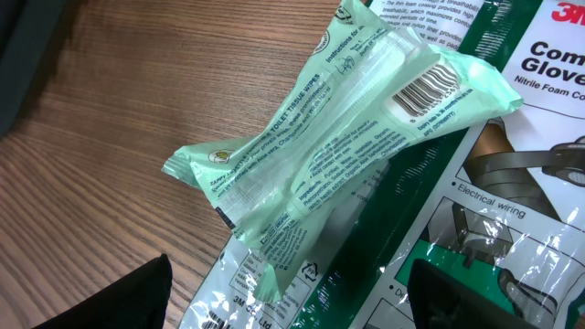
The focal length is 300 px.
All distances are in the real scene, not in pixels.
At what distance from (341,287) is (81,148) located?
221 mm

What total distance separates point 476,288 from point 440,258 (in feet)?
0.049

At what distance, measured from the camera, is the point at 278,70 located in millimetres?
177

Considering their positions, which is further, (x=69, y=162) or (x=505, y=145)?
(x=69, y=162)

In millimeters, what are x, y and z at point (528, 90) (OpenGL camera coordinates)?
(96, 29, -117)

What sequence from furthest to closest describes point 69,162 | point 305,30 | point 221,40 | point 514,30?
point 69,162, point 221,40, point 305,30, point 514,30

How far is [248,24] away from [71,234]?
0.638 feet

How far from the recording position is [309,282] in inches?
5.12

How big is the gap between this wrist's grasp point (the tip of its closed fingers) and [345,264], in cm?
4.1

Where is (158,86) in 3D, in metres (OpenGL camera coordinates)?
(-0.094, 0.056, -0.213)

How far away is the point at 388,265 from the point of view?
12.0 centimetres

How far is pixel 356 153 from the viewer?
105 millimetres

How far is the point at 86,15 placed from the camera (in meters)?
0.270

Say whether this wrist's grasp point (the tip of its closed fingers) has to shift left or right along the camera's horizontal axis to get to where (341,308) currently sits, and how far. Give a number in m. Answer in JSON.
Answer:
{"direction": "right", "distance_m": 0.022}

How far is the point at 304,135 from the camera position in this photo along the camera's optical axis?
11.0cm

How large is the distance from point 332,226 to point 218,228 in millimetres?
70

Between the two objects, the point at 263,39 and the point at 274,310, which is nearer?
the point at 274,310

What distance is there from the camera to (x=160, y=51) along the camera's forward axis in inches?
8.70

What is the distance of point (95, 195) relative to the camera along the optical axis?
21.2 cm

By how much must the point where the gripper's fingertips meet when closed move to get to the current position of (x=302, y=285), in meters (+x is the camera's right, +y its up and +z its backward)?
(0.006, -0.019, -0.036)

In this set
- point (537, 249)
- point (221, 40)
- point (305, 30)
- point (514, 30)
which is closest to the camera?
point (537, 249)

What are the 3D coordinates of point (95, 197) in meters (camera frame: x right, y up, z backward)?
(-0.139, -0.025, -0.211)

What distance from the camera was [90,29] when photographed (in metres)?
0.262

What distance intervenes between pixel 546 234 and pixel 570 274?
0.014 metres

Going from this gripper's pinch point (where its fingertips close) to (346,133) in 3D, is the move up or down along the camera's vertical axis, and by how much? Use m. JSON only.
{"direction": "up", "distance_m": 0.046}

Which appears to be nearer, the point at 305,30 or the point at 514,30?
the point at 514,30
